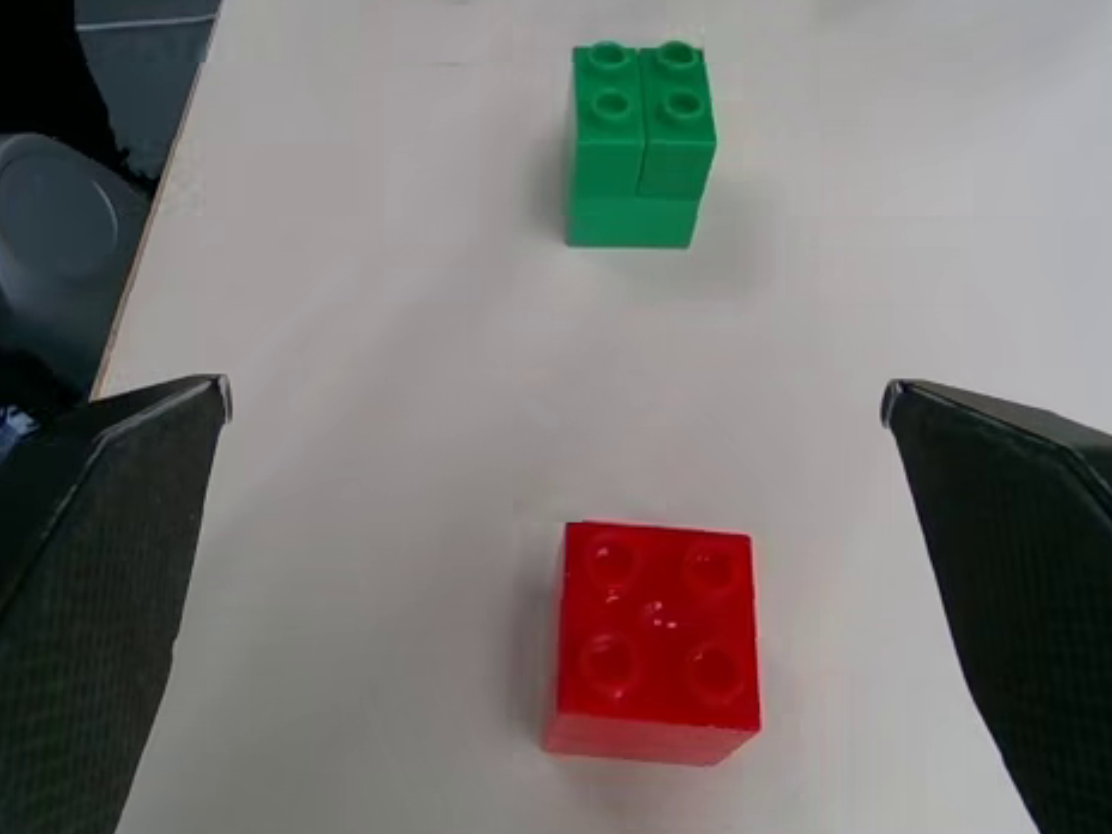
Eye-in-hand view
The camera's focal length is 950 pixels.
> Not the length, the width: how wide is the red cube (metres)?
0.032 metres
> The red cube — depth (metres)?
0.150 metres
